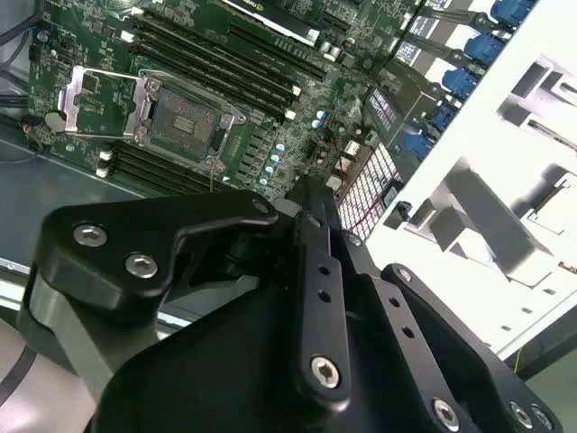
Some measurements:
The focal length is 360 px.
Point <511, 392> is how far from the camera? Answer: 8 cm
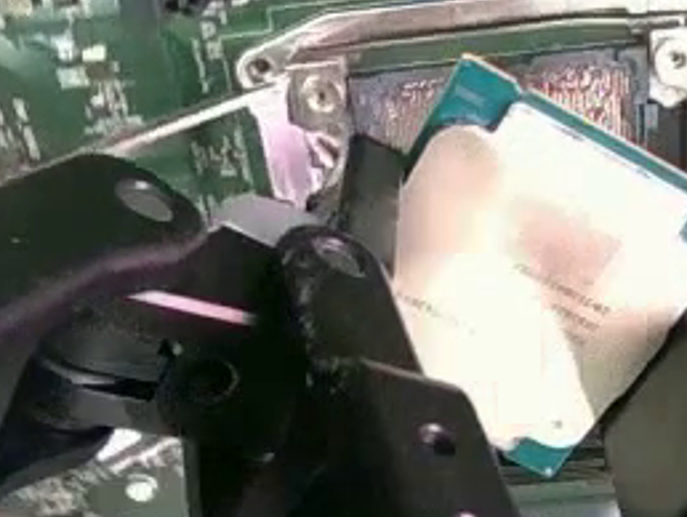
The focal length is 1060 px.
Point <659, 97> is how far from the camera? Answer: 21 cm
